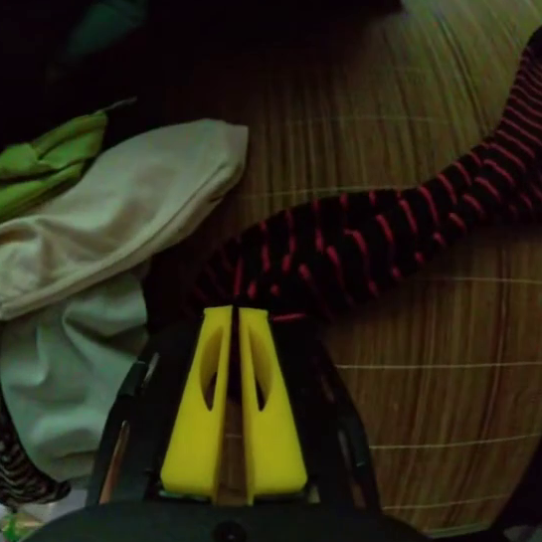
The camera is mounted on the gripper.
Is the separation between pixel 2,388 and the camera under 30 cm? yep
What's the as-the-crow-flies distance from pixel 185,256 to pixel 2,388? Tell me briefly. 21.2 cm
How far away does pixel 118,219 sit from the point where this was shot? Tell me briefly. 19.3 cm or so.
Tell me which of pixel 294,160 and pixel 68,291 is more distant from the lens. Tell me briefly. Pixel 294,160, by depth.
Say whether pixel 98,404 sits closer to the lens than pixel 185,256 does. yep
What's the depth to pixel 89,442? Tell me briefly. Roughly 18.5 cm from the viewpoint.
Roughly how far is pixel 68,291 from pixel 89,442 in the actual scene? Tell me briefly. About 14.2 cm.
